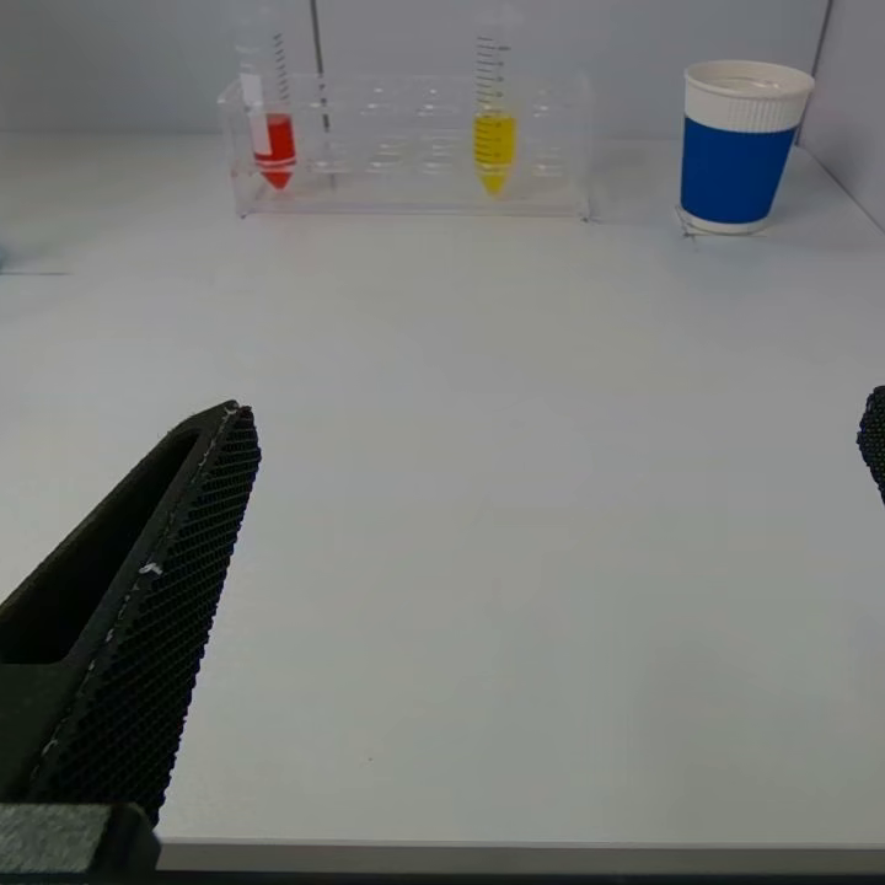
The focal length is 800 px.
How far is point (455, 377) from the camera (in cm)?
38.9
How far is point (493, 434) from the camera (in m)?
0.355
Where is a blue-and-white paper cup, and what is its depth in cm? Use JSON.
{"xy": [745, 100], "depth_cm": 46.0}
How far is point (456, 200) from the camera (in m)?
0.543
